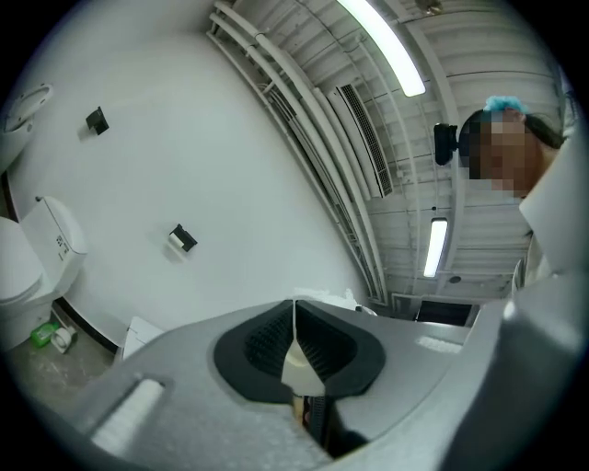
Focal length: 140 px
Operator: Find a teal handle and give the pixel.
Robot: No teal handle visible
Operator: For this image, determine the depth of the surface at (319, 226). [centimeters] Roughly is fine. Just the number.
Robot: 202
